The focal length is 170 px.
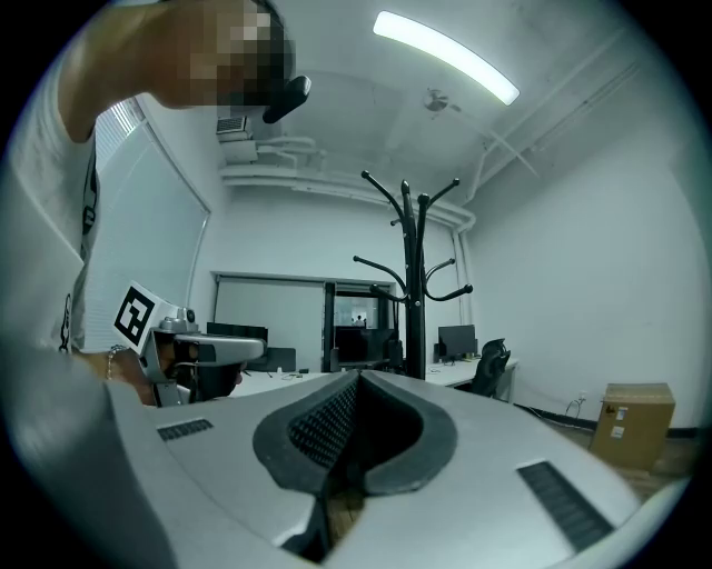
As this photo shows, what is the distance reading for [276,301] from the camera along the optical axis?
1.832 meters

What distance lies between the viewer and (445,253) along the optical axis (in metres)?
2.509

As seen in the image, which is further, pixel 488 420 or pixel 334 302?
pixel 334 302

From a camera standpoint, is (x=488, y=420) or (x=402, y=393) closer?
(x=488, y=420)

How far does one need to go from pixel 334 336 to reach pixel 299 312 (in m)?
0.503

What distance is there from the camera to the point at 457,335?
194.8 cm

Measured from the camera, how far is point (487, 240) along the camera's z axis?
218.1 cm

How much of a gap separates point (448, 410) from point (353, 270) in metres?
2.007

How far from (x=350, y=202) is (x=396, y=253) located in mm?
973

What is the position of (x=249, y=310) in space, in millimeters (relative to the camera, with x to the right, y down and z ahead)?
(-1259, 293, 1729)

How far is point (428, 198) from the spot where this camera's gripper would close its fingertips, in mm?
295

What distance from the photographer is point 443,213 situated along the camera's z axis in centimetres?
228.4

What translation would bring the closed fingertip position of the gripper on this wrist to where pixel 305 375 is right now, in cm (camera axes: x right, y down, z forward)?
(-52.0, 83.2, 139.0)

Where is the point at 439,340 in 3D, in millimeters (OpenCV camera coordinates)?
(986, 676, 1878)

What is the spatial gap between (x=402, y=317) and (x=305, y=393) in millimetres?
2067

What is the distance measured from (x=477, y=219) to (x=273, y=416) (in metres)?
3.259

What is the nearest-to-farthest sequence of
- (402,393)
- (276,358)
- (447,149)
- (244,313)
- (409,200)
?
(402,393) < (409,200) < (276,358) < (244,313) < (447,149)

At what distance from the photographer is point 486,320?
2138mm

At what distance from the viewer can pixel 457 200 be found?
250.6cm

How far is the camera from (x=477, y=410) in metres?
0.047

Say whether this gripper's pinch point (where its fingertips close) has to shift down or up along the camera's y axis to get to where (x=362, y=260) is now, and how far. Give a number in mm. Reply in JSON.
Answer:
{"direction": "up", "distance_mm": 138}

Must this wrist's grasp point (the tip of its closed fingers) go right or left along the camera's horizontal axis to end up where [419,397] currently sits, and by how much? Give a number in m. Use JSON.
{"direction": "right", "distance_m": 0.035}

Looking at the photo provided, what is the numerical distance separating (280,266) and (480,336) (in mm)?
2979

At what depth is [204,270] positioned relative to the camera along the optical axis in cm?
148.6

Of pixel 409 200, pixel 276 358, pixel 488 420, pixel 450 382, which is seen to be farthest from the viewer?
pixel 276 358

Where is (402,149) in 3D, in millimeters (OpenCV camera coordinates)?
(628, -1980, 2015)

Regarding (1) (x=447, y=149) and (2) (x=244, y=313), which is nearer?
(2) (x=244, y=313)
